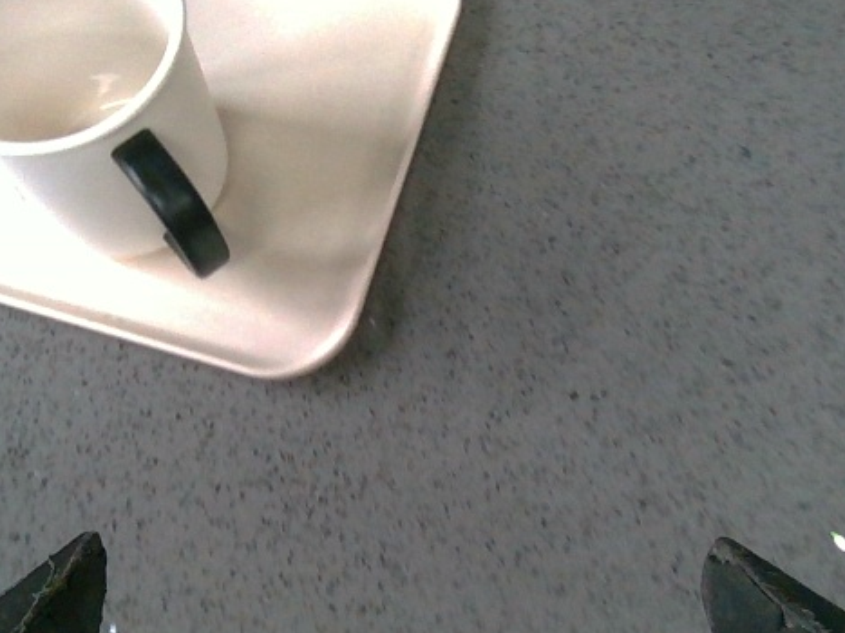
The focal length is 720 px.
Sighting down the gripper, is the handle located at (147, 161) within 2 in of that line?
no
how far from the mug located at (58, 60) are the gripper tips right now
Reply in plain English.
About 10.9 in.
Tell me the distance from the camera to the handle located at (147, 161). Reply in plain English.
Looks like 9.3 in.
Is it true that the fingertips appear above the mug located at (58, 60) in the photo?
No.
